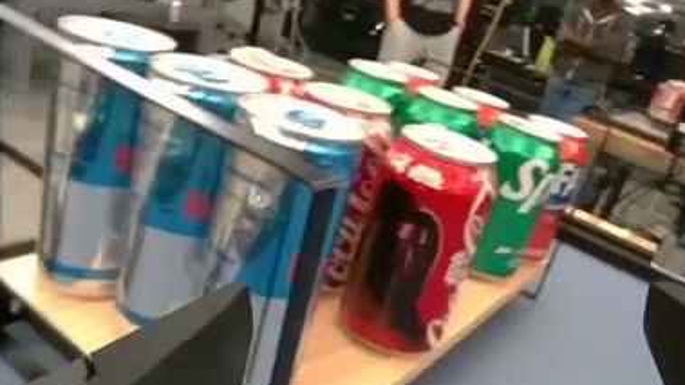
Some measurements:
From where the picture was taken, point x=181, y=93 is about 0.25m away.
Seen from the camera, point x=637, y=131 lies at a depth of 2.00m.
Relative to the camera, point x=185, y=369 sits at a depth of 0.08m.
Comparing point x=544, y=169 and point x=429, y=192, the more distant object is point x=544, y=169.
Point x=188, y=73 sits 0.26m from the camera.
